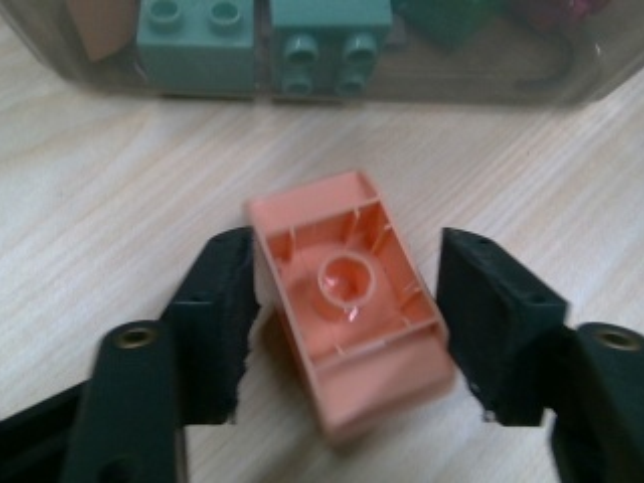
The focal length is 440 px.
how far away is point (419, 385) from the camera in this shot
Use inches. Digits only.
3.4

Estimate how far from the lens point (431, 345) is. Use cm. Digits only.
8.9

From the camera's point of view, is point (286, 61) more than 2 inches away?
Yes.

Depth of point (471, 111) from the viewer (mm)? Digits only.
149

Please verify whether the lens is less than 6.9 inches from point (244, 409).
Yes.

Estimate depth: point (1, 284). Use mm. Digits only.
113

